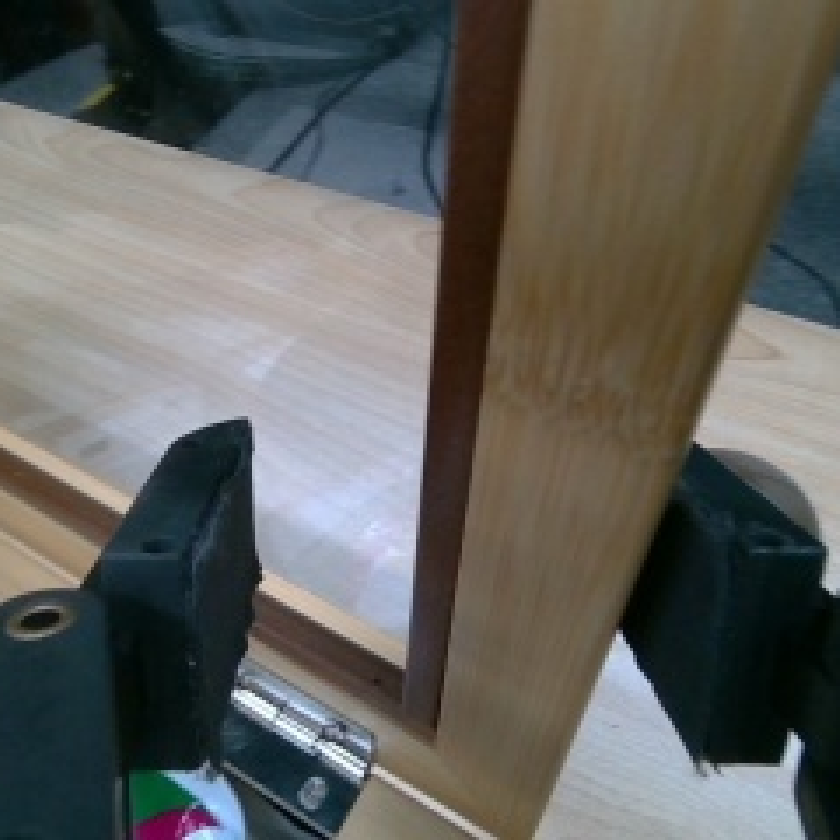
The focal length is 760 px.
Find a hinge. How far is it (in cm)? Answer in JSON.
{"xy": [302, 750], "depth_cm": 13.4}
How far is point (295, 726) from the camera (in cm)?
13.5
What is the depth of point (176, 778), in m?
0.14
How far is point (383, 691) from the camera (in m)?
0.12
